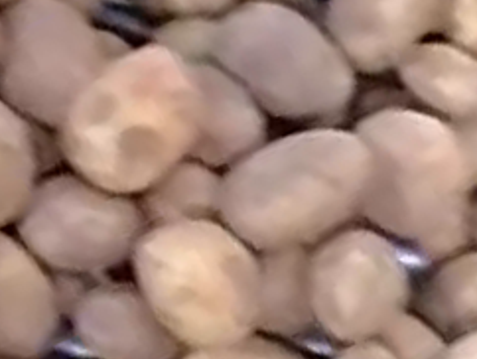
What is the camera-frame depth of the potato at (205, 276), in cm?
54.5
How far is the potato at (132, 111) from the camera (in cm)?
53.9
